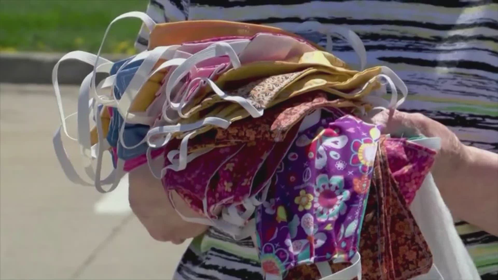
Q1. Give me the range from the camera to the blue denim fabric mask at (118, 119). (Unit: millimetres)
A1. 1089 mm.

